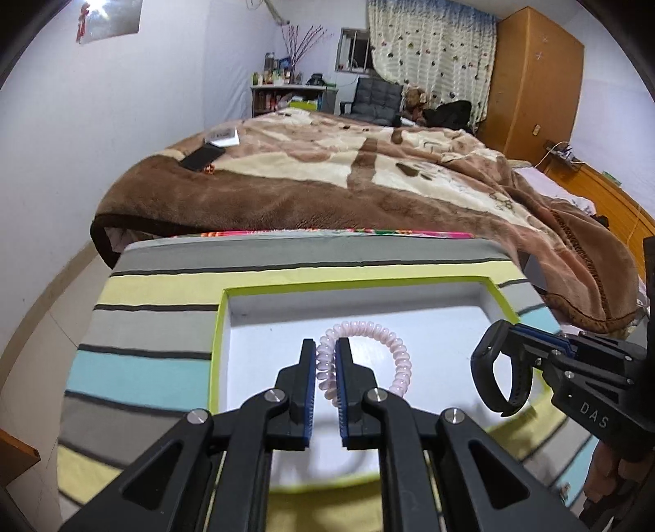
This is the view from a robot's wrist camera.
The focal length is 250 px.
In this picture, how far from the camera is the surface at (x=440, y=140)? 105.9 centimetres
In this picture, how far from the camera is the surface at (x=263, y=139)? 77.4 centimetres
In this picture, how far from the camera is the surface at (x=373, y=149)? 81.6 centimetres
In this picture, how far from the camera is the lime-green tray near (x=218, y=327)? 17.2 centimetres
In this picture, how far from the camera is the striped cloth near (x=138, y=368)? 16.1 centimetres
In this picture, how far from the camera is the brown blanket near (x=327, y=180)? 60.4 centimetres
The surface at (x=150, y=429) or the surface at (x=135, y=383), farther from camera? the surface at (x=135, y=383)
